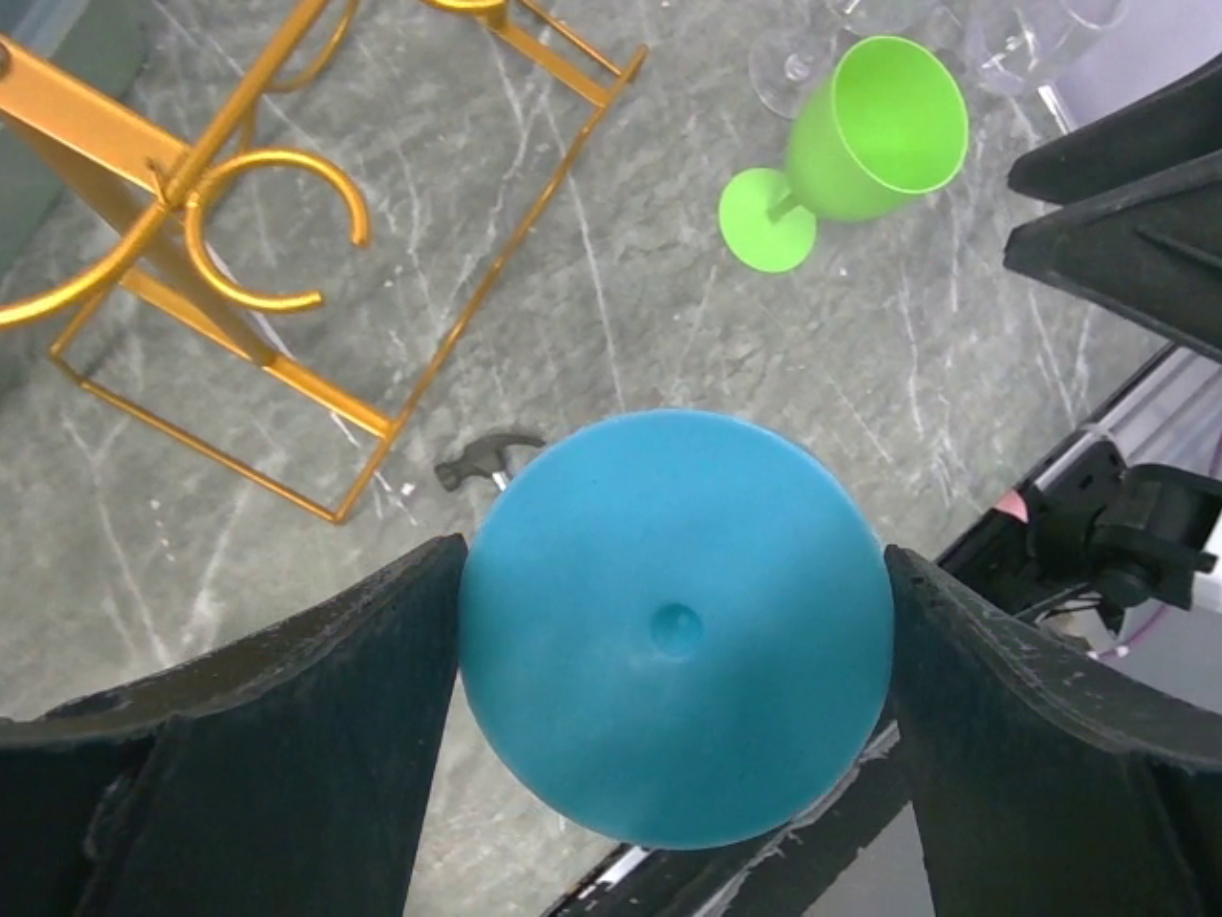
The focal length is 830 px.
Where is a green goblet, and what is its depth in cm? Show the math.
Location: (879, 128)
Endpoints: (798, 118), (890, 210)
Span in the image = √((890 - 798)² + (210 - 118)²) = 130 px
True span ≈ 7.0 cm
Depth = focal length · true span / span in the image = 830 · 7.0 / 130 = 44.7 cm
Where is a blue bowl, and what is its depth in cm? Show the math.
Location: (676, 602)
Endpoints: (676, 411), (676, 847)
Span in the image = 847 - 411 = 436 px
True span ≈ 7.2 cm
Depth = focal length · true span / span in the image = 830 · 7.2 / 436 = 13.7 cm
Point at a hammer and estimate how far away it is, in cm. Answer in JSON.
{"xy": [480, 463], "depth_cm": 48.8}
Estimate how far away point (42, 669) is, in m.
0.41
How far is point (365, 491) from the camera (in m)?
0.47
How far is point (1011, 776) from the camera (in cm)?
8.5
